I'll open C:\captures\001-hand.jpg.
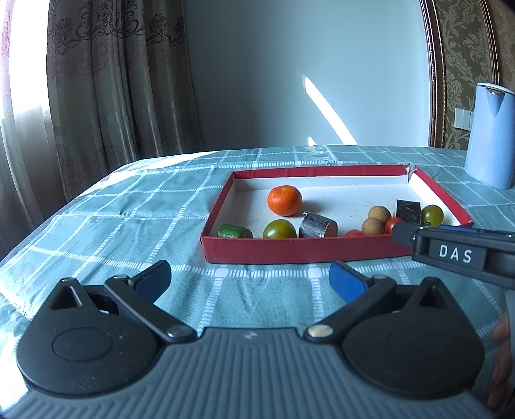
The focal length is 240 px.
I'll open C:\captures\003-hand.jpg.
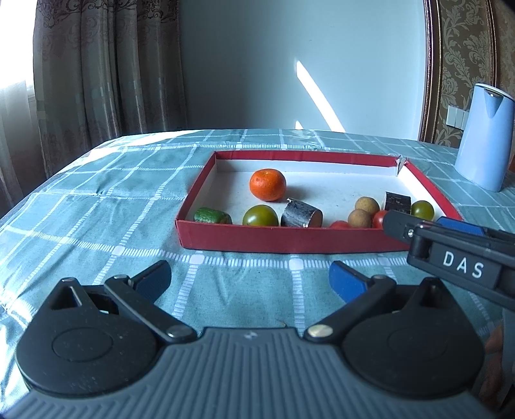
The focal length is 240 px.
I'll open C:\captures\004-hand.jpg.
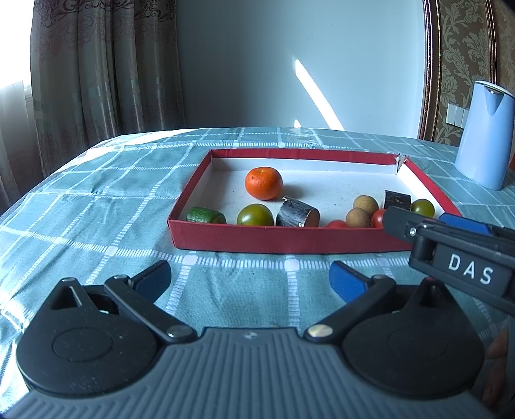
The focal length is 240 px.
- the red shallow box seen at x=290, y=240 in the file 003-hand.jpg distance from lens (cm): 20.7
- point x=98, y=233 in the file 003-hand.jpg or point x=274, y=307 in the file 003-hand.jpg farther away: point x=98, y=233 in the file 003-hand.jpg
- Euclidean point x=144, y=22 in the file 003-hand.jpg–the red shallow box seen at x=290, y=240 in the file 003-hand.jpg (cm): 122.8
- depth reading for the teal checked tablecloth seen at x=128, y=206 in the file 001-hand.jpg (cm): 38.8
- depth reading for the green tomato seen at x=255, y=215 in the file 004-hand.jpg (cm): 21.6
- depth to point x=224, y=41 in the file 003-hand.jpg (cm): 100.6
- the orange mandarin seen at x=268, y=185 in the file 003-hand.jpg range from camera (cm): 28.2
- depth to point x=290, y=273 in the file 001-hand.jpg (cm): 22.1
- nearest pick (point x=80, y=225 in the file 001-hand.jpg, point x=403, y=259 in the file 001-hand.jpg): point x=403, y=259 in the file 001-hand.jpg
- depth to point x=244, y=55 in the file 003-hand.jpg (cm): 101.9
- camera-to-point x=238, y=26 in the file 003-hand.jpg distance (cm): 94.4
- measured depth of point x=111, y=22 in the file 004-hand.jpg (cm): 64.7
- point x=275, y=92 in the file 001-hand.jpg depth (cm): 109.6
